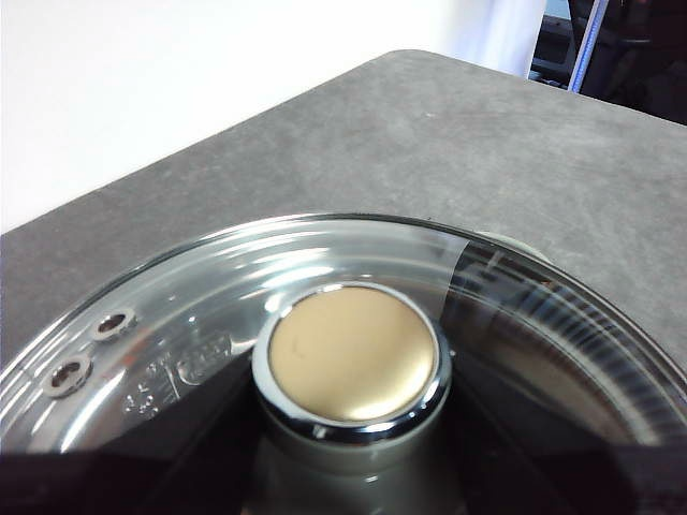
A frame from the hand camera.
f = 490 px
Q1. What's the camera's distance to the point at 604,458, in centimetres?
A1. 5.8 centimetres

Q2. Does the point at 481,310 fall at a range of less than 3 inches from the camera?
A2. no

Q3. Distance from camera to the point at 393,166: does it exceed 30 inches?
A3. no

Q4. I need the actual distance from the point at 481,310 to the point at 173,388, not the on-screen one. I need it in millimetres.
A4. 107 millimetres

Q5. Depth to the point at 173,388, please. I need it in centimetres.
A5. 15.9 centimetres

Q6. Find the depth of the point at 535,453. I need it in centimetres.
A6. 7.7 centimetres

